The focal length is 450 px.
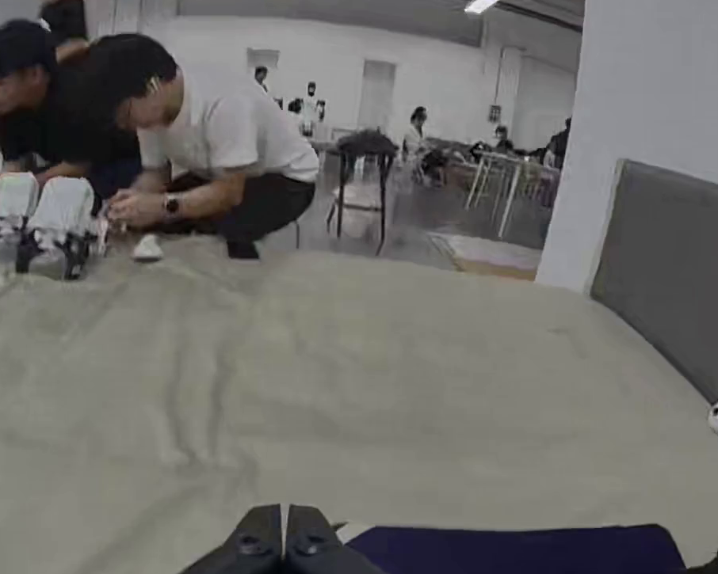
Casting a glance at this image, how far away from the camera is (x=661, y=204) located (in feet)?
3.00

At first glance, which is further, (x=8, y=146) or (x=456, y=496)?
(x=8, y=146)

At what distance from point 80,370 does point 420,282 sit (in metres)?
0.72

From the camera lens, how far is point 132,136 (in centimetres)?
122.3

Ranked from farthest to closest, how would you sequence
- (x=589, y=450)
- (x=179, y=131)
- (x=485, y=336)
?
(x=179, y=131) → (x=485, y=336) → (x=589, y=450)

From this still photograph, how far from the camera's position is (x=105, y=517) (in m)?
0.30

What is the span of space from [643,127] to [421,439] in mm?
1121

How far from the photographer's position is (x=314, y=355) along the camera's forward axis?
2.026 ft

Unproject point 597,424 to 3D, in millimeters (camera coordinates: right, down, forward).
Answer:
(341, 183, 566)

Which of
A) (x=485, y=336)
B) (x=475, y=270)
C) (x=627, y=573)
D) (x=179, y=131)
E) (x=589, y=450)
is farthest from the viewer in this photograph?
(x=475, y=270)

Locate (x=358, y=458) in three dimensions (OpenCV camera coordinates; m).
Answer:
(0.003, 0.174, 0.436)

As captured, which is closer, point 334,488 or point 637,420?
point 334,488

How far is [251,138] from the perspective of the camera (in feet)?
3.56

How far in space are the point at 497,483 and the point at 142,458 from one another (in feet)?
1.19

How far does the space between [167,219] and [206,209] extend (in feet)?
0.33

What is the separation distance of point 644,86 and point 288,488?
133.9 cm

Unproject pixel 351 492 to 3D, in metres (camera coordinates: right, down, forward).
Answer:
(-0.003, 0.190, 0.391)

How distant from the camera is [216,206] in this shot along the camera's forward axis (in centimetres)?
108.6

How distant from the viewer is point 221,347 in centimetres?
59.2

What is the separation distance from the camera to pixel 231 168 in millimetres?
1094

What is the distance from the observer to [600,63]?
1281 millimetres

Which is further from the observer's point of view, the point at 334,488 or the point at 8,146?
the point at 8,146

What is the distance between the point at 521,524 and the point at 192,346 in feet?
1.51
